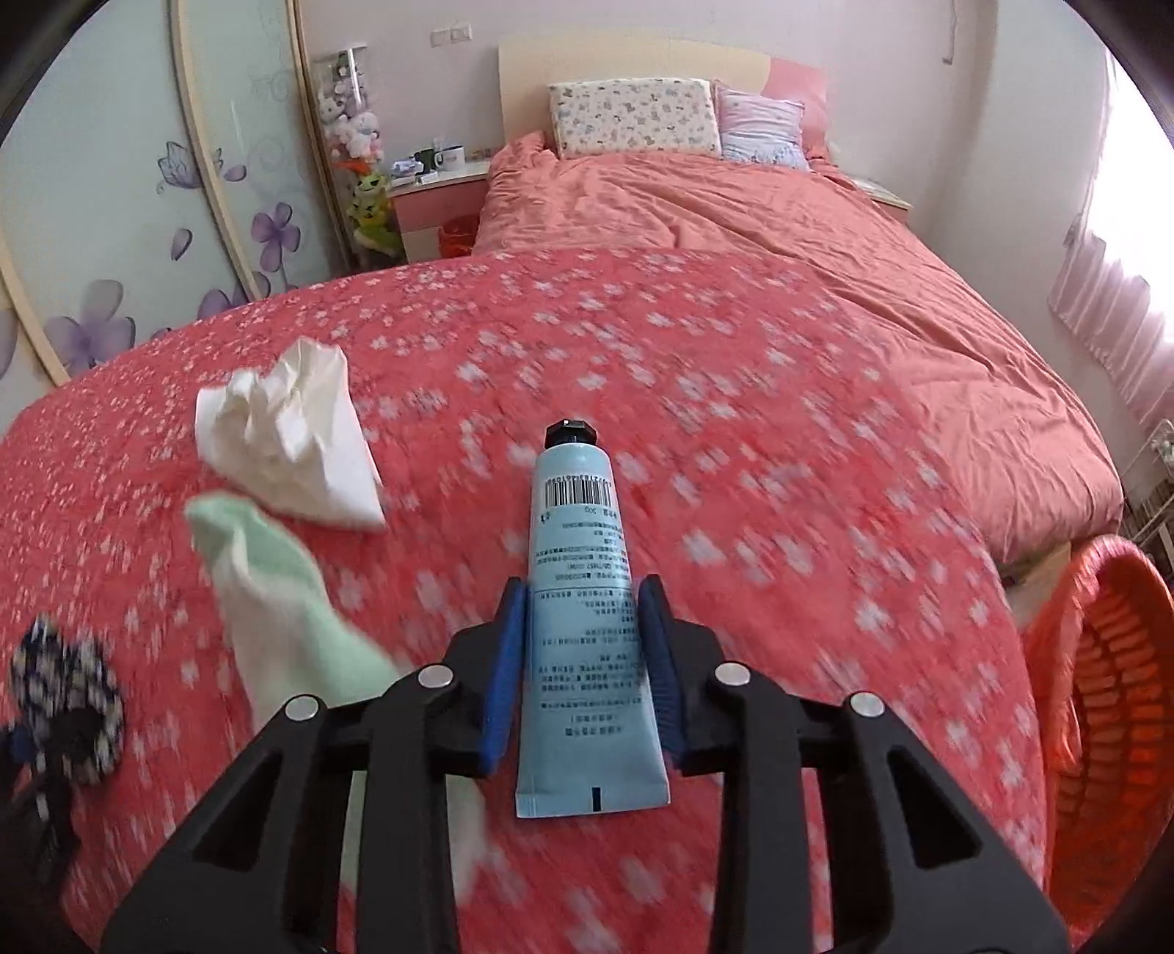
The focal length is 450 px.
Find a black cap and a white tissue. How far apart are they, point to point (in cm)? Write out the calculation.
Black cap: pixel (569, 432), depth ≈ 15.8 cm
White tissue: pixel (283, 435), depth ≈ 12.5 cm
Gap in the image plane ≈ 9.4 cm
Depth gap = 15.8 − 12.5 = 3.3 cm
Straight-line distance = √(gap in the image plane² + depth gap²) = √(9.4² + 3.3²) = 10.0 cm
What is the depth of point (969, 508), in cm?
14.8
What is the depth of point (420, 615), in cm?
13.1
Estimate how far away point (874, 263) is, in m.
0.909
